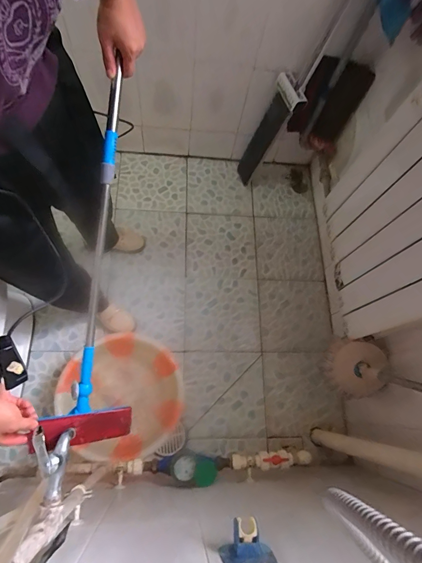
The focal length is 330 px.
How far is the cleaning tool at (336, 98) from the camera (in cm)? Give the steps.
Opposite edges: (358, 63), (307, 148)
True size across the line of sight ≈ 36.0 cm
Size in pixels = sqrt((358 - 307)^2 + (148 - 63)^2) = 99 px
Depth = focal length * true size / size in pixels = 330 * 36.0 / 99 = 120.0 cm
